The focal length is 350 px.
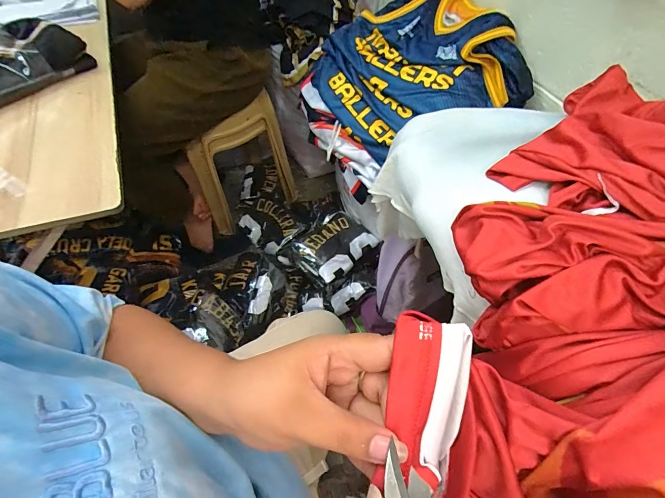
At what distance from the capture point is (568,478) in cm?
25.2

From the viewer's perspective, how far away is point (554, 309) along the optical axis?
25.7cm

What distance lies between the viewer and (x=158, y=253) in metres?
1.165

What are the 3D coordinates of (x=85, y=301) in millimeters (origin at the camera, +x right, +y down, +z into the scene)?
(-209, 45, 298)

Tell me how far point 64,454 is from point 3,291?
123mm

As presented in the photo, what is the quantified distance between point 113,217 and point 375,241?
2.776 feet

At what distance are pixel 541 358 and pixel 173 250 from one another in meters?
1.193

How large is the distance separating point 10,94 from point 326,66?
2.273ft

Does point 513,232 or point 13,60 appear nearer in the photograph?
point 513,232

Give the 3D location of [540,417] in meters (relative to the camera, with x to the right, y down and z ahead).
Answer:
(0.150, 0.122, 0.254)

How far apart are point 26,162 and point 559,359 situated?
3.101ft

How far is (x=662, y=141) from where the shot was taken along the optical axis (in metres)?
0.315

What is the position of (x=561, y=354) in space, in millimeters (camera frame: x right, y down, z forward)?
(174, 80, 268)

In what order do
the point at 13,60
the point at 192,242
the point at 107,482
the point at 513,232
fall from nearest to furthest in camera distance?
the point at 107,482, the point at 513,232, the point at 13,60, the point at 192,242

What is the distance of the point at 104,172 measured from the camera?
0.759 metres

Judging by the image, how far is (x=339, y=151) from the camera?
92.3 cm

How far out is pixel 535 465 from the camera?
260mm

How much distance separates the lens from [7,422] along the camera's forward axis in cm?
16.8

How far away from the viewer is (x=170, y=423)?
9.27 inches

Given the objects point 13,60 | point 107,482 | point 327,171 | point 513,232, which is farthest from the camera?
point 327,171

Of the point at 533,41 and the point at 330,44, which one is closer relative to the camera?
the point at 533,41

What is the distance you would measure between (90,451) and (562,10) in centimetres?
91.9

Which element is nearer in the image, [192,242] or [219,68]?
[219,68]
